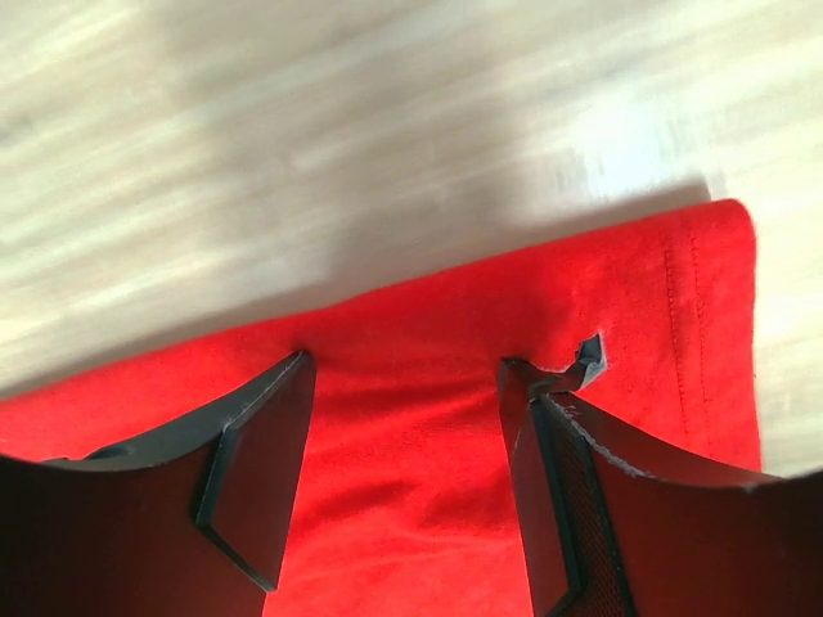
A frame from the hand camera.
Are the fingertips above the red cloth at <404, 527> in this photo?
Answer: yes
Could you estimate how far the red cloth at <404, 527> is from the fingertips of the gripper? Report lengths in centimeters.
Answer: 5.6 cm
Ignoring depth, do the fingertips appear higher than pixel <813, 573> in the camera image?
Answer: yes
